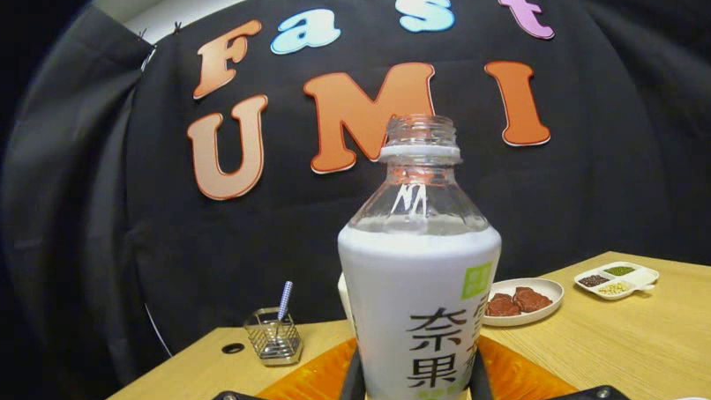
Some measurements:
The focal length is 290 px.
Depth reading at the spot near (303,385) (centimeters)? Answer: 9.0 cm
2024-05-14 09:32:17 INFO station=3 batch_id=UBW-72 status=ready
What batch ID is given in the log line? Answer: The batch ID is UBW-72.
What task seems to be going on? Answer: Gripping or moving a bottle
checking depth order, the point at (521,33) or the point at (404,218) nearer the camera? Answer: The point at (404,218)
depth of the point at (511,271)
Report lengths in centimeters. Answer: 63.4 cm
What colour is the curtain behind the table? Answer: The curtain behind the table is black.
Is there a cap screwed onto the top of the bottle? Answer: No, the bottle has no cap on it.
